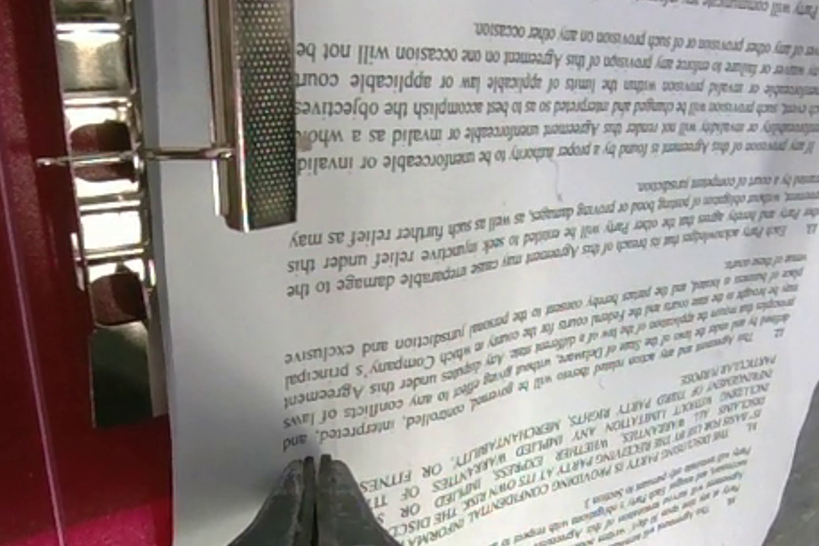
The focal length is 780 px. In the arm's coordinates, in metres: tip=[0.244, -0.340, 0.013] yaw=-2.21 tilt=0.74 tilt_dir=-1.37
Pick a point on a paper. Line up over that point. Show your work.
Paper: pixel (533, 319)
Spot straight below the gripper: (304, 471)
Gap right in the picture ≈ 0.057 m
Gap up in the picture ≈ 0.024 m
Picture right, in the arm's axes = (cos(yaw), sin(yaw)) = (cos(-2.21), sin(-2.21)) = (-0.597, -0.803)
Picture up, in the arm's axes = (-sin(yaw), cos(yaw)) = (0.803, -0.597)
Move = gap right × picture right + gap up × picture up = 0.057 × (-0.597, -0.803) + 0.024 × (0.803, -0.597) = (-0.015, -0.060) m
Target = tip + move = (0.244, -0.340) + (-0.015, -0.060) = (0.229, -0.400) m
Length of the move = √((-0.015)² + (-0.060)²) = 0.062 m
Lined up before the move (within 0.02 m)? 0.062 ≥ 0.02, so no
